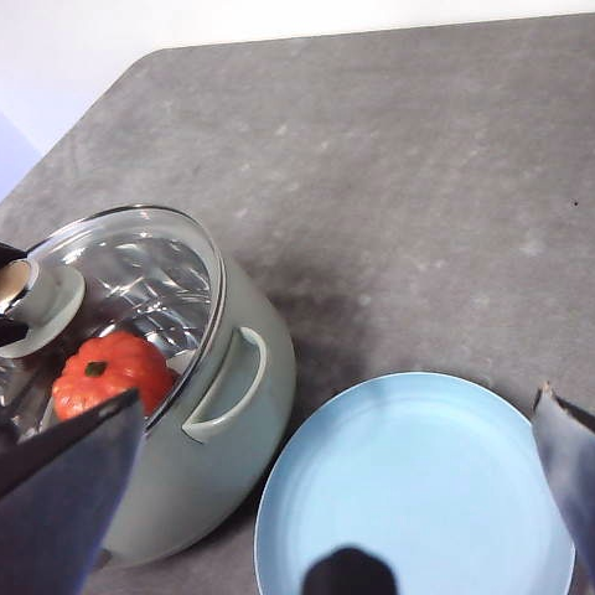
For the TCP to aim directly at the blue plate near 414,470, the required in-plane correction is 51 millimeters to the right and 179 millimeters down.
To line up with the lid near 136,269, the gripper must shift left.
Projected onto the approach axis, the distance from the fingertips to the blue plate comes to 200 millimeters.
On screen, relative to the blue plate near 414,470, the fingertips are higher.
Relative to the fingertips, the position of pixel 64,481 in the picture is lower.
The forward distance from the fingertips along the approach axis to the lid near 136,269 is 329 millimeters.
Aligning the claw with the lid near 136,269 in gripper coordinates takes 170 millimeters to the left and 76 millimeters down.
